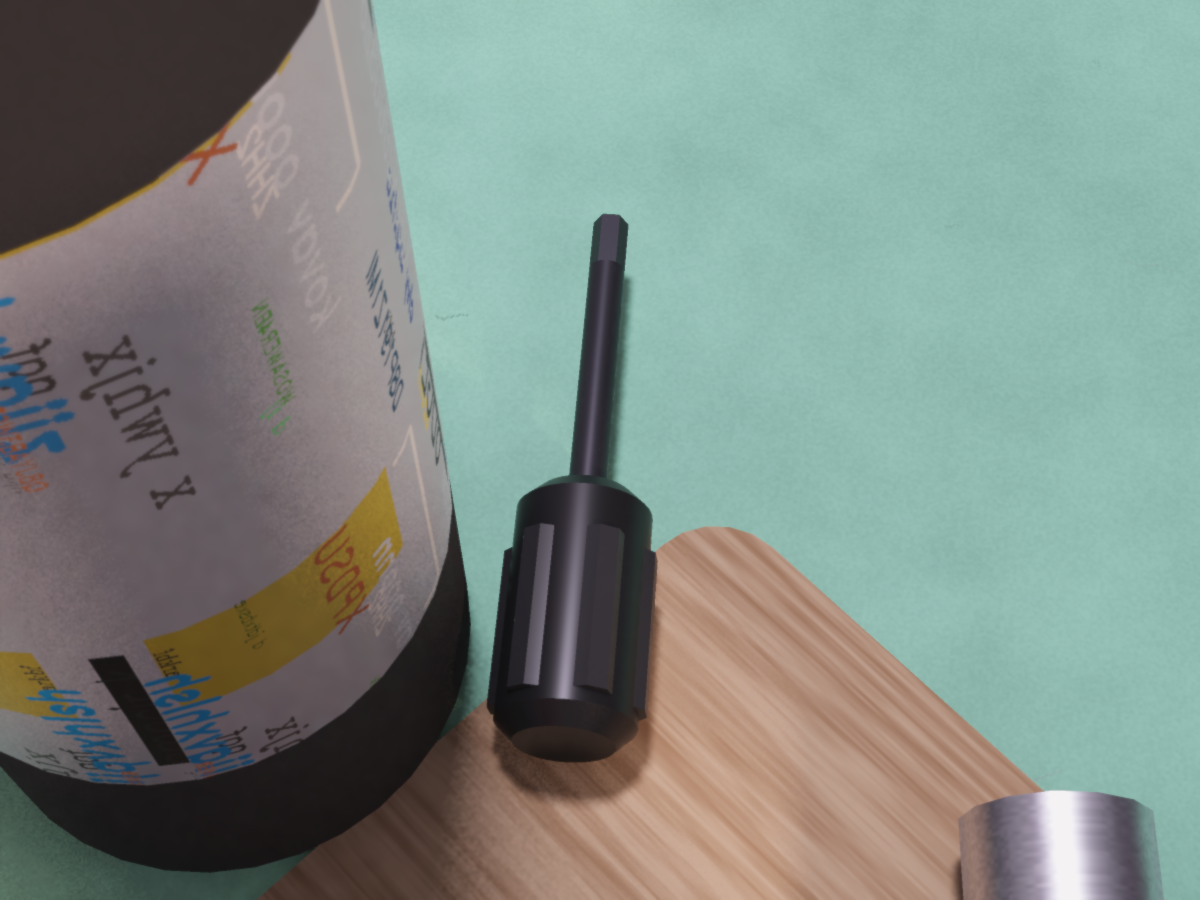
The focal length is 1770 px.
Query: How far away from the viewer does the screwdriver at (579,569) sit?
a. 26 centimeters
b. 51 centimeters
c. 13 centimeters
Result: a
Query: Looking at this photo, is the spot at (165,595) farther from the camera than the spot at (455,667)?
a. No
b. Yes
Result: a
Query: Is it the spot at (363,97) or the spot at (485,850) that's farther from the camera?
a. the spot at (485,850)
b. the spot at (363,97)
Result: a
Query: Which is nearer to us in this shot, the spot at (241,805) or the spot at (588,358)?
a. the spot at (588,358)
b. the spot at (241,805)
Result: b
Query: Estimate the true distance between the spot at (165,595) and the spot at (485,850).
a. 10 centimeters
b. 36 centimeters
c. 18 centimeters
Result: a
